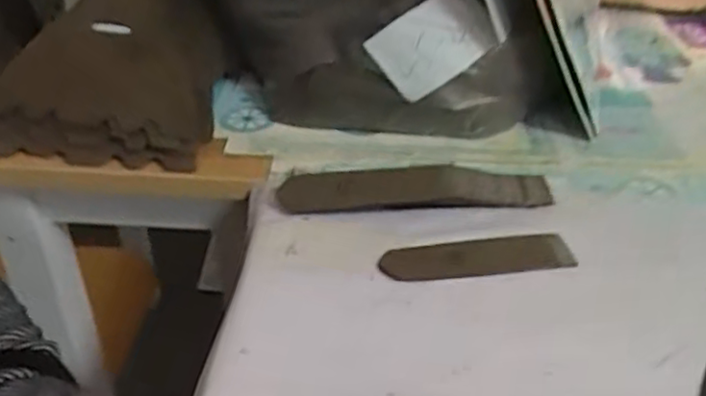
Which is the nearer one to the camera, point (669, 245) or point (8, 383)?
point (8, 383)

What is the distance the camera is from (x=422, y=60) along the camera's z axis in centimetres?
49.9

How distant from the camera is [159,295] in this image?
1.440 m

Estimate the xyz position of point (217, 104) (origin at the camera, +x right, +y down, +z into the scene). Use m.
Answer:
(-0.106, -0.073, 0.548)

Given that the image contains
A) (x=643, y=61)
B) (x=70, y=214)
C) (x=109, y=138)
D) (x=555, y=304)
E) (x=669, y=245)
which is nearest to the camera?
(x=555, y=304)

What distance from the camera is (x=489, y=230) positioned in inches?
16.93

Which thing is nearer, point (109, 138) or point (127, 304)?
point (109, 138)

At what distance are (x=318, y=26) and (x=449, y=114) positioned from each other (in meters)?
0.121

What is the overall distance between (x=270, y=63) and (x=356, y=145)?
10.7 centimetres

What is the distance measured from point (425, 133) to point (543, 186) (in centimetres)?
9.8

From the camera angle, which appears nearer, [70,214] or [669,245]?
[669,245]

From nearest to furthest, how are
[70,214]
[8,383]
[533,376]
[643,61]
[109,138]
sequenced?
[8,383]
[533,376]
[109,138]
[70,214]
[643,61]

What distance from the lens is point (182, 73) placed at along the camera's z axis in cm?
51.1

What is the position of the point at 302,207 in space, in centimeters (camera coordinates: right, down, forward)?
(-3.1, 0.6, 42.9)

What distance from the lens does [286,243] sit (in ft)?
1.333

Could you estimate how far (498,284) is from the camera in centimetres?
38.8

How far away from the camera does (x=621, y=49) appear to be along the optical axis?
710 millimetres

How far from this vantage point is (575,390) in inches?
12.61

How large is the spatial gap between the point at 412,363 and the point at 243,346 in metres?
0.081

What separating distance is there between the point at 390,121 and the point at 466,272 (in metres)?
0.157

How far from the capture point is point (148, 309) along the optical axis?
1.433 metres

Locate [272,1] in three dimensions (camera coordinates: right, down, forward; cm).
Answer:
(-6.5, -15.8, 56.3)

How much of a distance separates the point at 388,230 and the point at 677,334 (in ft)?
0.552
